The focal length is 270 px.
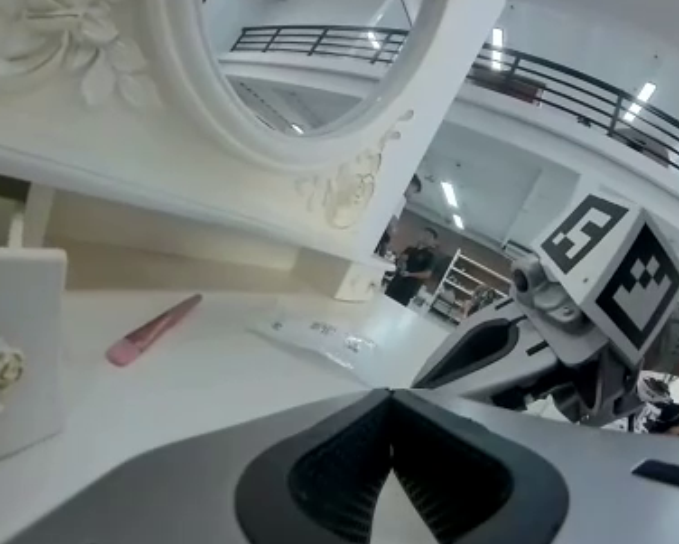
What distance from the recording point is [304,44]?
3981 mm

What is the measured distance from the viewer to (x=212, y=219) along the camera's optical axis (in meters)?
0.203

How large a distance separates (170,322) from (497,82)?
11.935 feet

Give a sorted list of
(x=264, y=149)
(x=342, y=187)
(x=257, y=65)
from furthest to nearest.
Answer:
(x=257, y=65), (x=342, y=187), (x=264, y=149)

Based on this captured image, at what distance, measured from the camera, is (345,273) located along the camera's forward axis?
447mm

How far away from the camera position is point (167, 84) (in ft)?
0.667

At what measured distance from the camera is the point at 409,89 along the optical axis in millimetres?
470

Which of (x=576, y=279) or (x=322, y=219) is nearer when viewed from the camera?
(x=576, y=279)

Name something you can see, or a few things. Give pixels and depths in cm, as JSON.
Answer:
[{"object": "pink pencil", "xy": [154, 329], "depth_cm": 17.6}]

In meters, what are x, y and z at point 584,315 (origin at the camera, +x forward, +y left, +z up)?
(0.116, -0.135, -0.026)

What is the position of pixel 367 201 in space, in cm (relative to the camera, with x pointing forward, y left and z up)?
(57.3, -5.8, 15.2)

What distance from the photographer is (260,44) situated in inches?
173.20

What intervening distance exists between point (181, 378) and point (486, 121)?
3.100m

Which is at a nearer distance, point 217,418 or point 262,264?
point 217,418

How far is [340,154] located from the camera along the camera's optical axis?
43.8 cm

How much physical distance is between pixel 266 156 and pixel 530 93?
3.327 m

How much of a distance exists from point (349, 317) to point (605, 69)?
444.9 centimetres

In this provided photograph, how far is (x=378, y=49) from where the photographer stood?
3217 mm
